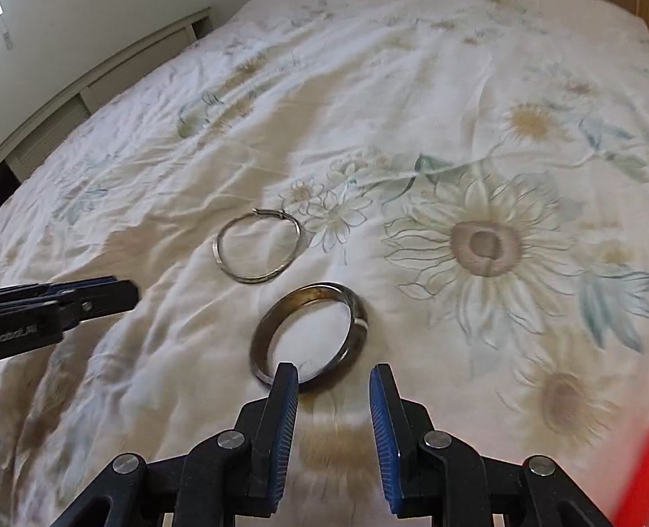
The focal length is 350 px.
At what distance from the camera does the surface at <224, 307> appear?
About 23.6 centimetres
Find the depth of the surface at <561, 99>.
About 33.1 centimetres
Figure out whether the surface at <601, 312> or the surface at <50, 324> is nearer the camera.
The surface at <50, 324>
Figure out whether the surface at <462, 108> or the surface at <404, 58> is nearer the camera.
The surface at <462, 108>
How far is the surface at <239, 26> from me, looking through this camera?
About 100.3 centimetres
